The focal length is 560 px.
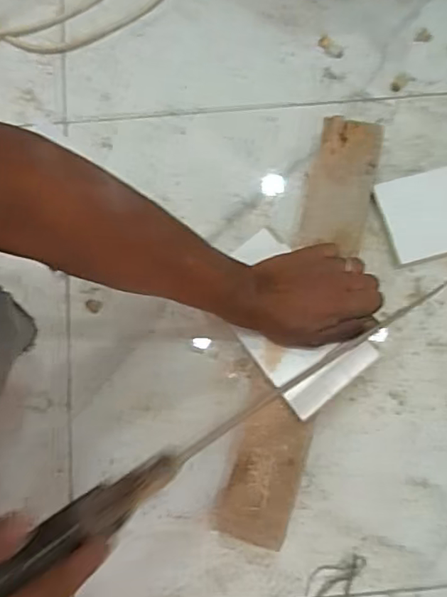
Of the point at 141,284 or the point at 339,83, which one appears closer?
the point at 141,284

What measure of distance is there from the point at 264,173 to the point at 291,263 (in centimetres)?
14.5

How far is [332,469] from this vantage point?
545mm

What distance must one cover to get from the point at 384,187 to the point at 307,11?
0.747ft

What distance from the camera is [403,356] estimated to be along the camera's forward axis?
21.96 inches

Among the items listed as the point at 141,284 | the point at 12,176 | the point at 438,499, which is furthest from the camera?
the point at 438,499

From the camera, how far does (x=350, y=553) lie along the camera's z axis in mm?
529

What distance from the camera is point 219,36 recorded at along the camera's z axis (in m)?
0.626

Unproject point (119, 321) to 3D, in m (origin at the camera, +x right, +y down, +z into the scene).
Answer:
(-0.106, 0.023, 0.583)

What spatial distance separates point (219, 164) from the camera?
60.6 cm

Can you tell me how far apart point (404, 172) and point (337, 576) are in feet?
1.346

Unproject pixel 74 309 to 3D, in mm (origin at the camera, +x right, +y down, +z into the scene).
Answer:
(-152, 11, 584)

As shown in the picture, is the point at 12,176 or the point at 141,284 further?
the point at 141,284

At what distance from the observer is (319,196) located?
0.560m

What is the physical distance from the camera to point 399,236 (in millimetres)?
564

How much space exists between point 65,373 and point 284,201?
287 millimetres

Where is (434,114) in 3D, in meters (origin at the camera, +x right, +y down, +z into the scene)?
(0.235, -0.204, 0.602)

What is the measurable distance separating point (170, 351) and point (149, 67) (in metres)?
0.318

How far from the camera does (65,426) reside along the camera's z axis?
568 mm

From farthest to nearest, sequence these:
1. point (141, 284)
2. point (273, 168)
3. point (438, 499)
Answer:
point (273, 168) → point (438, 499) → point (141, 284)

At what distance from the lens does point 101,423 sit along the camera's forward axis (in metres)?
0.566

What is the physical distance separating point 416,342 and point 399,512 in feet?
0.538

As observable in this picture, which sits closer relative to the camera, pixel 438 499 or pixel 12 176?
pixel 12 176
